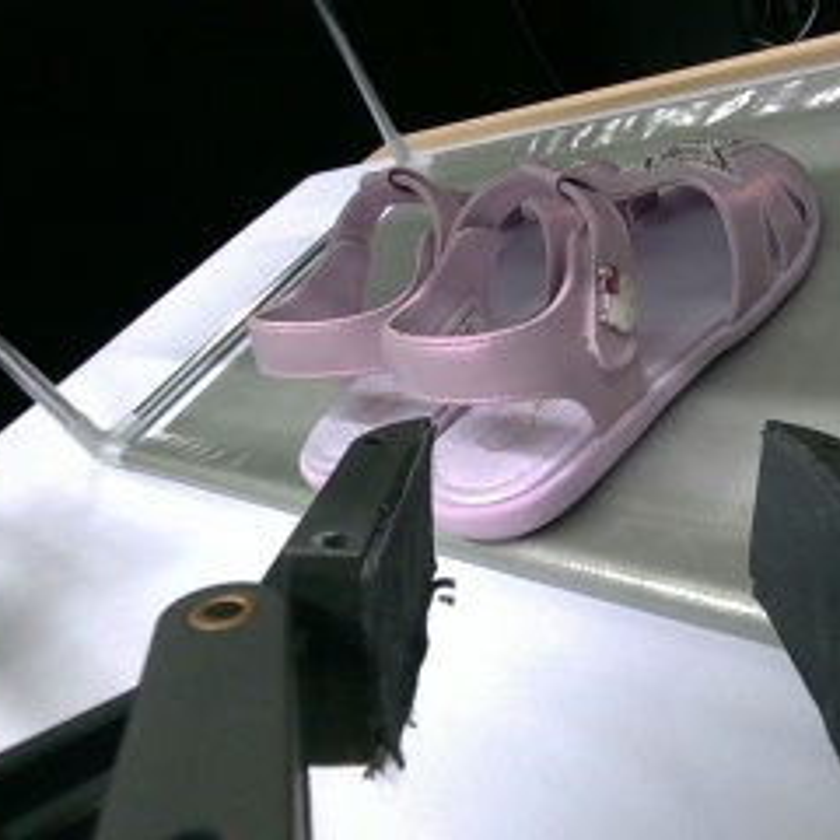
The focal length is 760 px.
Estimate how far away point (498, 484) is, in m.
0.20
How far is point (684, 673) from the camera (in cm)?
16.3
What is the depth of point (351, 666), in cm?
7.3
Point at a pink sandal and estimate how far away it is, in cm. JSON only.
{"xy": [673, 278], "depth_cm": 26.1}
